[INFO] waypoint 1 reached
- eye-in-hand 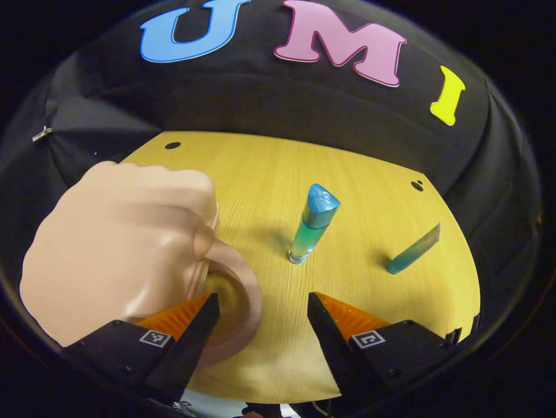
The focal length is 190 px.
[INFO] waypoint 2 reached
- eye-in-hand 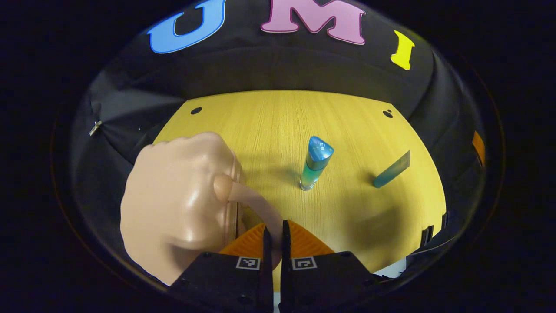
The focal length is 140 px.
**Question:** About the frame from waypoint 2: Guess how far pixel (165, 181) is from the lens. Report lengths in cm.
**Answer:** Roughly 11.0 cm from the viewpoint.

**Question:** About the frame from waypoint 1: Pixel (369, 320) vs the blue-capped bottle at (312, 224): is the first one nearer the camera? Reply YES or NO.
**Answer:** YES.

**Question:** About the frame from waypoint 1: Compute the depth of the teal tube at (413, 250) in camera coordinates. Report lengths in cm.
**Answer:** 23.1 cm.

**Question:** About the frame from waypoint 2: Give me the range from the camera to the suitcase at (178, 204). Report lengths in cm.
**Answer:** 9.9 cm or so.

